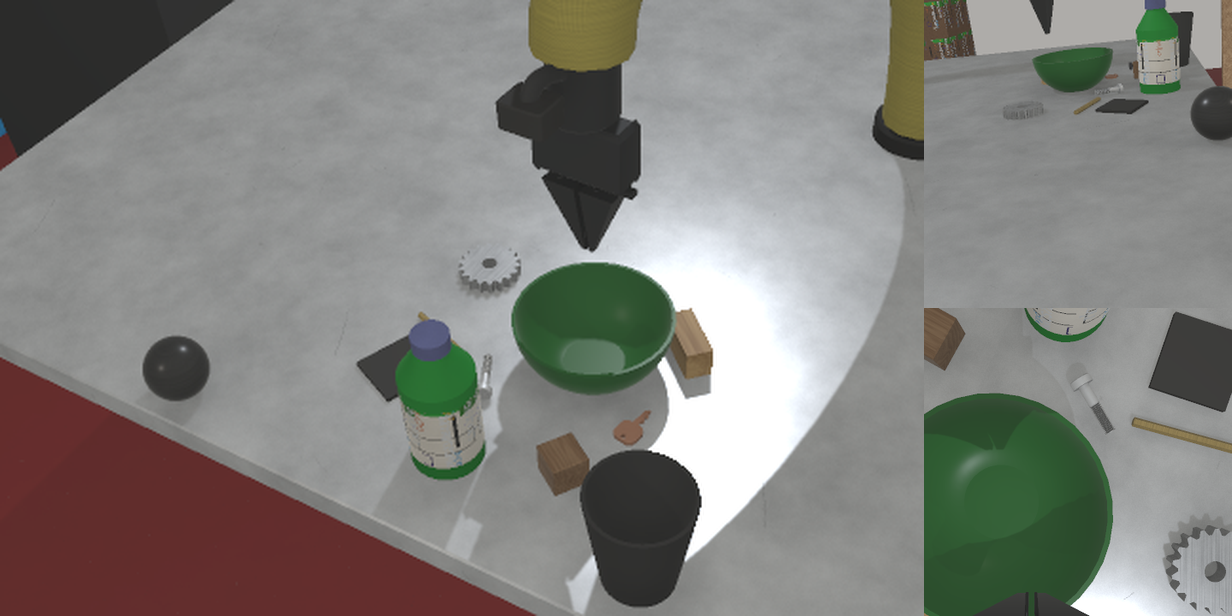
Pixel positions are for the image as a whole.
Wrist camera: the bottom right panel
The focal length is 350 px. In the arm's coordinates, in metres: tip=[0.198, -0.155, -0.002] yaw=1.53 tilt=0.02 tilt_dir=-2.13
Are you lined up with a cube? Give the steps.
Cube: pixel (930, 334)
Where the gripper would land: (1034, 546)
Offset right in the picture: about -0.065 m
Offset up in the picture: about 0.139 m
Picture right, in the arm's axes = (cos(yaw), sin(yaw)) = (cos(1.53), sin(1.53)) = (0.041, 0.999)
Picture up, in the arm's axes = (-sin(yaw), cos(yaw)) = (-0.999, 0.041)
Move = offset right * picture right + offset up * picture up = -0.065 * (0.041, 0.999) + 0.139 * (-0.999, 0.041) = (-0.142, -0.059) m
Goal = tip + move = (0.198, -0.155) + (-0.142, -0.059) = (0.056, -0.214) m
Distance to move = sqrt((-0.142)^2 + (-0.059)^2) = 0.154 m
Lined up (within 0.02 m)? 0.154 >= 0.02, so no
